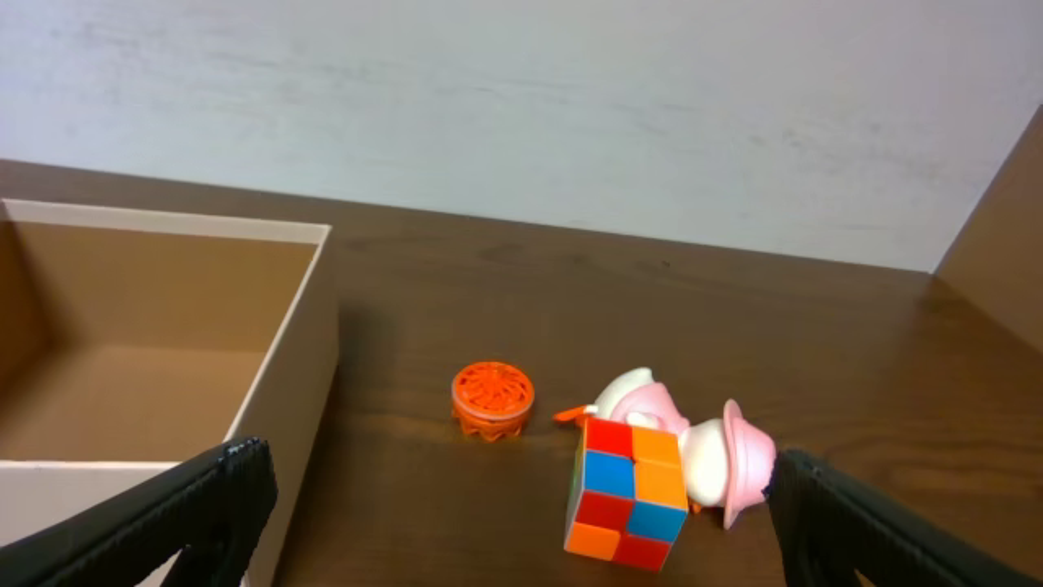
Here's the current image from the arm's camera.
From where the picture was taken, the colour cube is about 24.6 centimetres away.
The true width of the orange disc is 5.0 centimetres.
